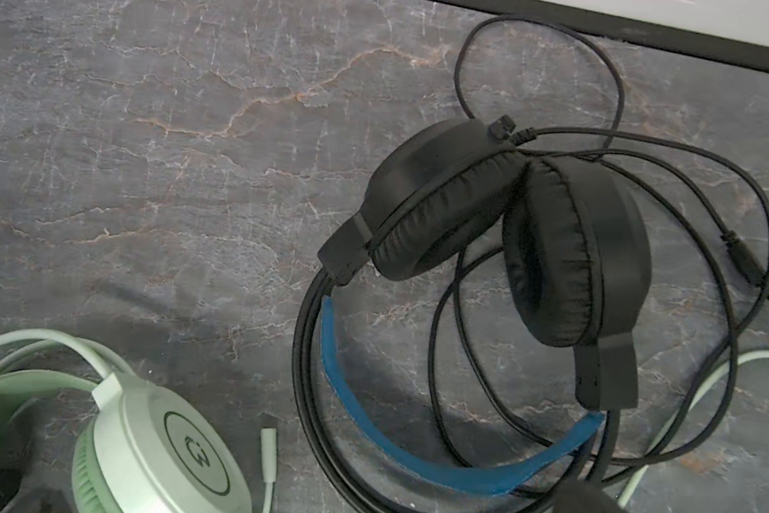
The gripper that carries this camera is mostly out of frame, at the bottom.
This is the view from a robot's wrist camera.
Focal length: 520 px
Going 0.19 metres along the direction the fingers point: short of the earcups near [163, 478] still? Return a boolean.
False
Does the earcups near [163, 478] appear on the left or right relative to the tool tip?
Left
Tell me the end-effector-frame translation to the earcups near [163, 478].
Left 0.059 metres; down 0.099 metres; forward 0.085 metres
